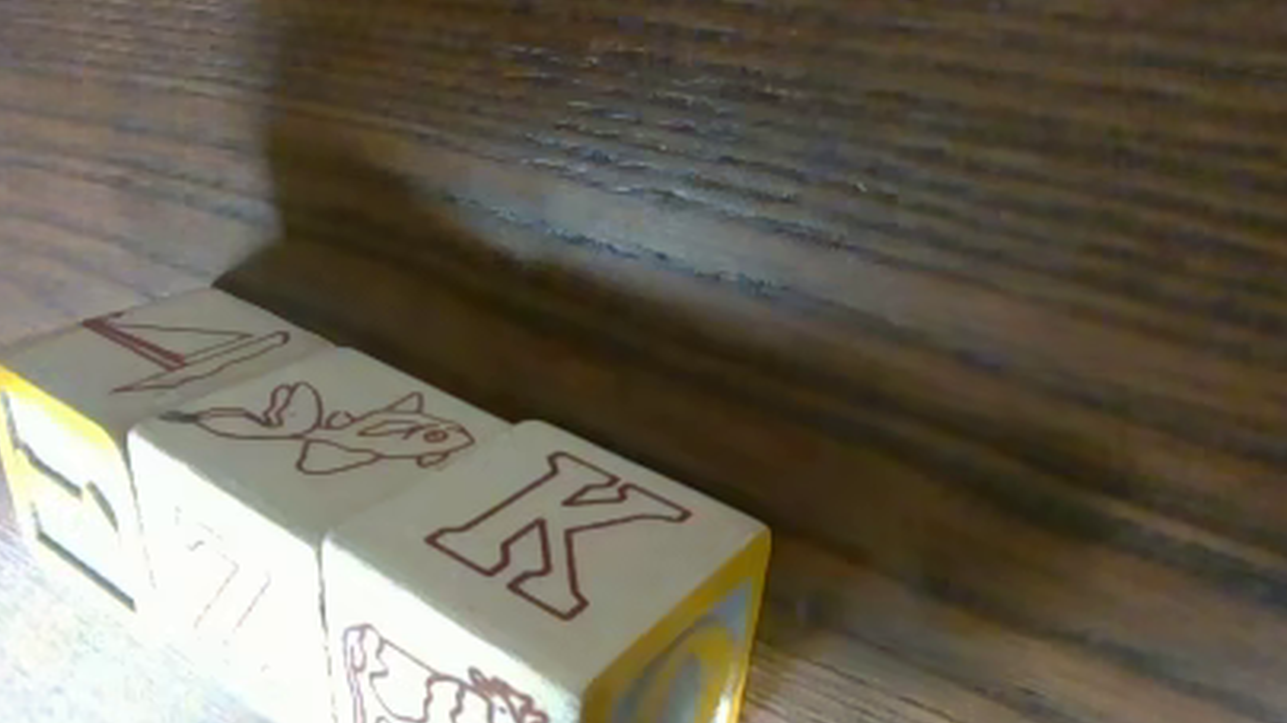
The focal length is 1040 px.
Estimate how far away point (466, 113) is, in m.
0.105
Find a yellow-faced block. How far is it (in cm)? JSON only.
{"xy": [103, 374], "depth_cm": 11.6}
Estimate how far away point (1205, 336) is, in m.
0.073
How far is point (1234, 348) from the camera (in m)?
0.072
